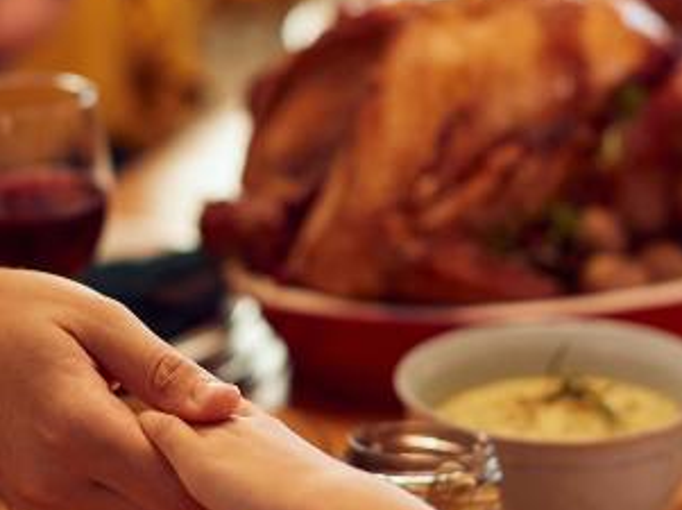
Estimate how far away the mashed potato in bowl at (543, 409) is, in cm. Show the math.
Edges: (433, 410), (681, 410)
Real size ≈ 16.4 cm
Size in the image = 681 − 433 = 248 px
Focal length ≈ 1820 px
Distance from the camera = focal length × real size ÷ size in the image = 1820 × 16.4 ÷ 248 = 120.4 cm
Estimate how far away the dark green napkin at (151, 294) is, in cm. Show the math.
Edges: (82, 282), (214, 260)
Real size ≈ 10.4 cm
Size in the image = √((214 − 82)² + (282 − 260)²) = 134 px
Distance from the camera = focal length × real size ÷ size in the image = 1820 × 10.4 ÷ 134 = 141.3 cm
